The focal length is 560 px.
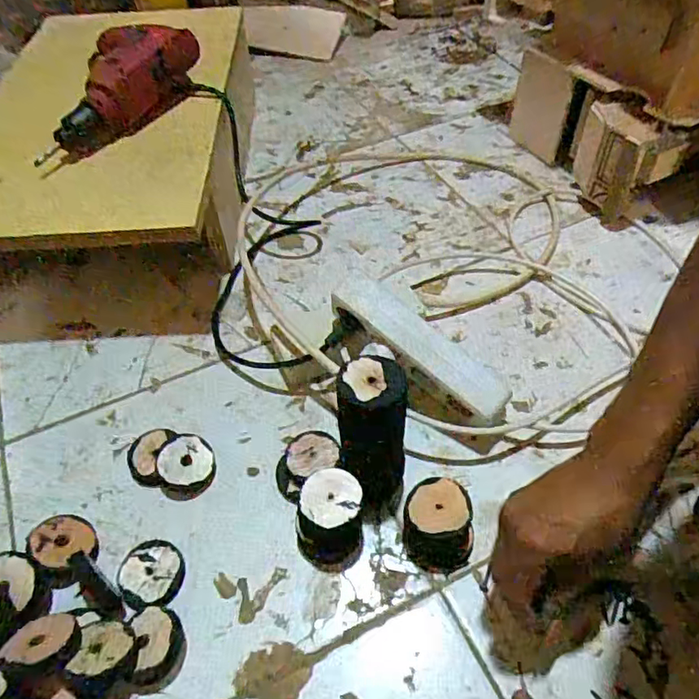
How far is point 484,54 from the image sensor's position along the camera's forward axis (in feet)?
3.314

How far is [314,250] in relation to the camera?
697 mm

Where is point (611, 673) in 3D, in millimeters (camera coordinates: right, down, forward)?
(187, 231, 401)

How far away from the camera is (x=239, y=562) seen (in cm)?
46.3

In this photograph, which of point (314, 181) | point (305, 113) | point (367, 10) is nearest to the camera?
point (314, 181)

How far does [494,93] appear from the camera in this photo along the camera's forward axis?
36.26 inches

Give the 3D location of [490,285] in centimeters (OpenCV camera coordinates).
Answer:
(16.3, -7.4, 64.8)

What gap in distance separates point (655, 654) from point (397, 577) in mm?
192

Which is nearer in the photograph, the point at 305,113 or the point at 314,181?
the point at 314,181

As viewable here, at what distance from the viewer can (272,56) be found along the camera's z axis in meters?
1.012

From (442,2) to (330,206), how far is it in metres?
0.629

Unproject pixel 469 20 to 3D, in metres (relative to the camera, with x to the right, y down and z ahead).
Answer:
(0.231, -0.633, 1.082)

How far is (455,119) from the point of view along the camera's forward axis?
2.886 feet

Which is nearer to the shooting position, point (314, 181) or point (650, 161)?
point (650, 161)

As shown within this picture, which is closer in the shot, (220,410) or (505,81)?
(220,410)

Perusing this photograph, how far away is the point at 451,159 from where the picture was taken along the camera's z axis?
31.94 inches

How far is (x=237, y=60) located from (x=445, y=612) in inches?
36.40

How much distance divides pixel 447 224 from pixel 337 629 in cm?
49.1

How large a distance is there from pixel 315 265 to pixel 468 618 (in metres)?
0.419

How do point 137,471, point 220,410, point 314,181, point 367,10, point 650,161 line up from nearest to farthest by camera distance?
point 137,471 < point 220,410 < point 650,161 < point 314,181 < point 367,10

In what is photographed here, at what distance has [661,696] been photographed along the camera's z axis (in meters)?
0.386

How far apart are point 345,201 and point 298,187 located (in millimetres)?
70

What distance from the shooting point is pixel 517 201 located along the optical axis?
28.95 inches
